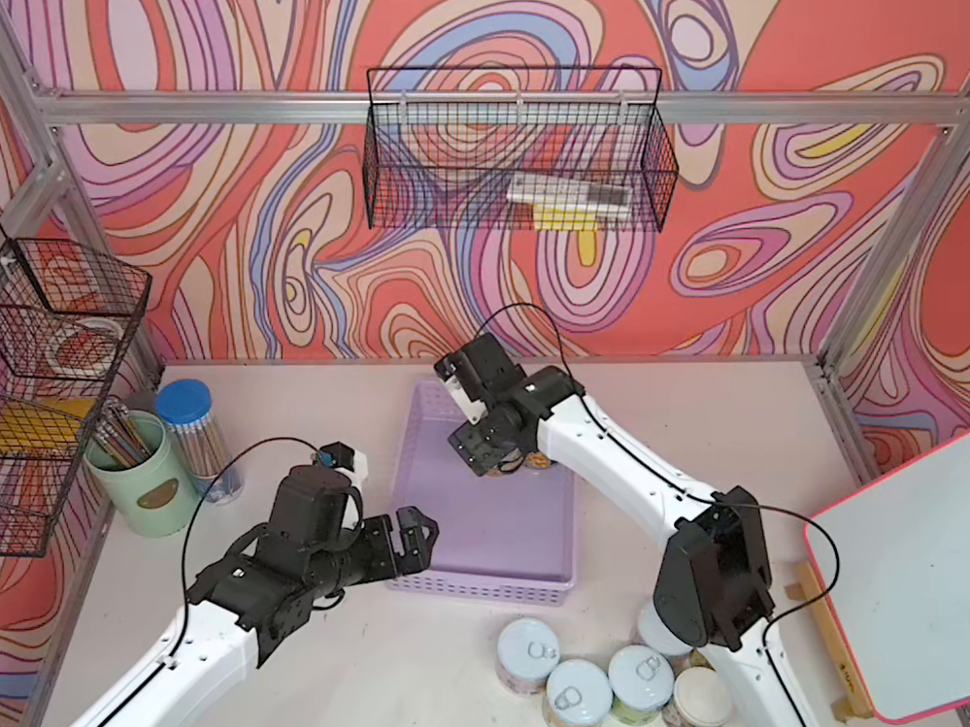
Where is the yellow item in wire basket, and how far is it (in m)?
(18, 428), 0.728 m
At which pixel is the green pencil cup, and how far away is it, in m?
(129, 455), 0.934 m
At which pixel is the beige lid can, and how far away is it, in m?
(702, 700), 0.798 m
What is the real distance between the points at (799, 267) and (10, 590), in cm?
121.3
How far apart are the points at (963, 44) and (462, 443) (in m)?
0.774
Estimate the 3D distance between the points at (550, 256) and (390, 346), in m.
0.320
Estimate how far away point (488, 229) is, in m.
1.081
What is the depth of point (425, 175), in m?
1.011
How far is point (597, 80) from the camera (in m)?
0.915
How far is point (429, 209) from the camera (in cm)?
104.1
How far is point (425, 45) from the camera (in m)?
0.875
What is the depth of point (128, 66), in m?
0.886
